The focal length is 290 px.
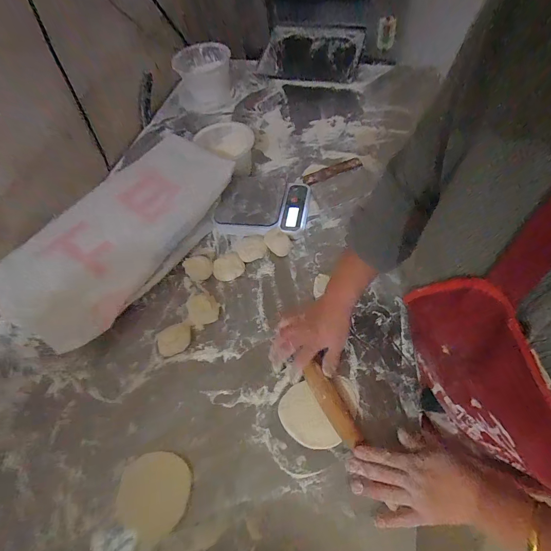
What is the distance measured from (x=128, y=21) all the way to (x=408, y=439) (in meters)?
1.075

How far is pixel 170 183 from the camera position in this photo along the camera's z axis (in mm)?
626

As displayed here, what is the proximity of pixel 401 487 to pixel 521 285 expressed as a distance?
0.308 m

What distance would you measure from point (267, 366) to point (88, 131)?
0.734 metres

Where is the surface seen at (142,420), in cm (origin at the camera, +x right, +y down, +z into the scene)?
(-20.8, 23.2, 46.9)

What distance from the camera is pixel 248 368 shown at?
1.601ft

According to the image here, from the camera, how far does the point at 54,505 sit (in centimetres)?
42.4

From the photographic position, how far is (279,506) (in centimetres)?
37.9

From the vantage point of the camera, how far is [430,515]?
1.036 ft

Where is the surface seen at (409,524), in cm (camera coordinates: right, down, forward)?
(16.3, 30.4, 32.4)

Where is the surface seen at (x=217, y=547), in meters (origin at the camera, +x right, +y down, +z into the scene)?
(-0.075, 0.357, 0.366)

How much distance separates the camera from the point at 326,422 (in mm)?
414

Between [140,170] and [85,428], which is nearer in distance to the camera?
[85,428]

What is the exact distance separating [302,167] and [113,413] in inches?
24.84

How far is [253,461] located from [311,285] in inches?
12.17

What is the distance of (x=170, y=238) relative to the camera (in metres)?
0.612

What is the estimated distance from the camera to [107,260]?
58.0cm

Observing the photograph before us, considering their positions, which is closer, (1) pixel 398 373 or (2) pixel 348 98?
(1) pixel 398 373

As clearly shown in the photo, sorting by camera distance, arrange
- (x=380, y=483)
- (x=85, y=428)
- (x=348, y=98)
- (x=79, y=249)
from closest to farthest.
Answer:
1. (x=380, y=483)
2. (x=85, y=428)
3. (x=79, y=249)
4. (x=348, y=98)

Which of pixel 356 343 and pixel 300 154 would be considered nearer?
pixel 356 343

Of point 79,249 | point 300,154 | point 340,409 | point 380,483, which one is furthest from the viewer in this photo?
point 300,154

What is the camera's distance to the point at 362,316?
0.505 metres

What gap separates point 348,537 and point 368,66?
1.116 m
